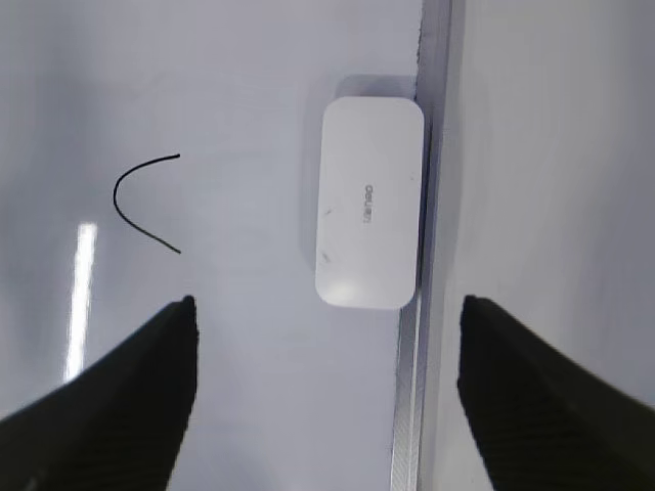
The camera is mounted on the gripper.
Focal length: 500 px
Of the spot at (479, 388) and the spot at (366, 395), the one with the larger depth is the spot at (366, 395).
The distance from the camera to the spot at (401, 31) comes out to 328mm.
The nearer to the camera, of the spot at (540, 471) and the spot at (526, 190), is the spot at (540, 471).
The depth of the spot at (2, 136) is 360mm.
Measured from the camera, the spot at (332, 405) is 339mm away.
